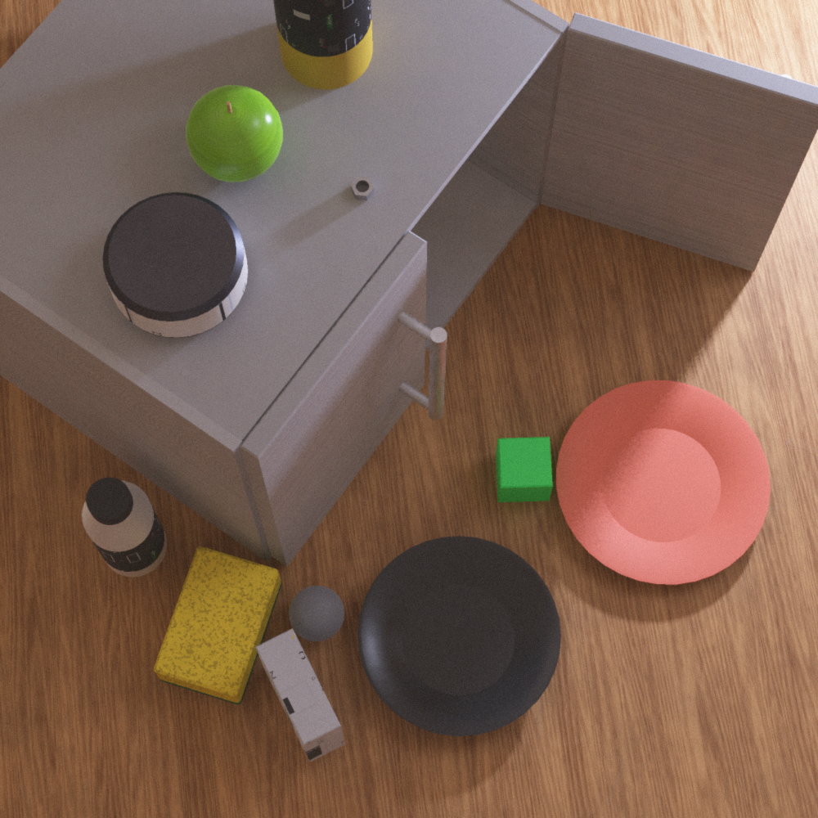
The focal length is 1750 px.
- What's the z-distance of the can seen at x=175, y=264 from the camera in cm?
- 105 cm
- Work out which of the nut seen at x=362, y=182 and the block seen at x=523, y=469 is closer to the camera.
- The nut
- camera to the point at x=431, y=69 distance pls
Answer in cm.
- 113 cm
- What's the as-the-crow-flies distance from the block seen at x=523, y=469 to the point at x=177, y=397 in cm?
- 31 cm
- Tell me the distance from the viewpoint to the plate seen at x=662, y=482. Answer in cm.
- 130 cm
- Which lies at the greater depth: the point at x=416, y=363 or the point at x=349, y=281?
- The point at x=416, y=363
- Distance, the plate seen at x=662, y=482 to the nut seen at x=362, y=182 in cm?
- 36 cm
